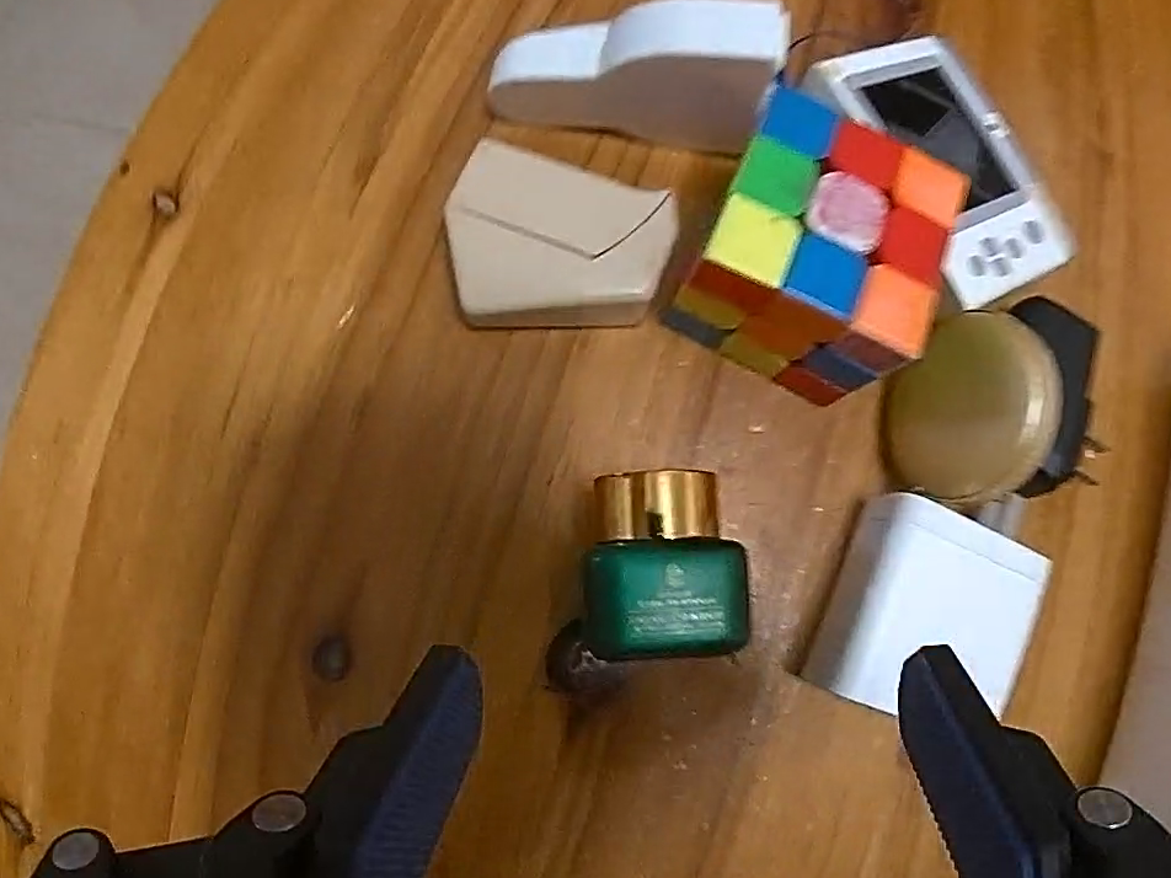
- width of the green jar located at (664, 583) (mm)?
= 36
